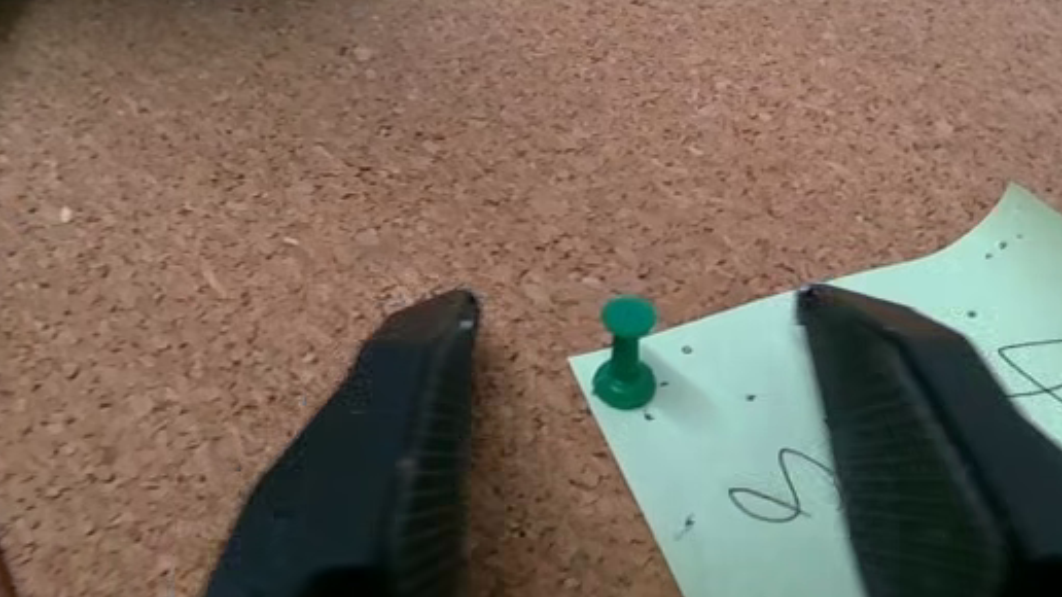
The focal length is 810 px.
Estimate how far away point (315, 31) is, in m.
0.16
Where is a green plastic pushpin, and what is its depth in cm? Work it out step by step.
Location: (622, 383)
Edge pixels: (624, 297), (624, 408)
Span in pixels = 408 - 297 = 111 px
Real span ≈ 1.4 cm
Distance from the camera = focal length · real span / span in pixels = 810 · 1.4 / 111 = 10.2 cm
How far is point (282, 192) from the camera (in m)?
0.13
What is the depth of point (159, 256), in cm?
11.7
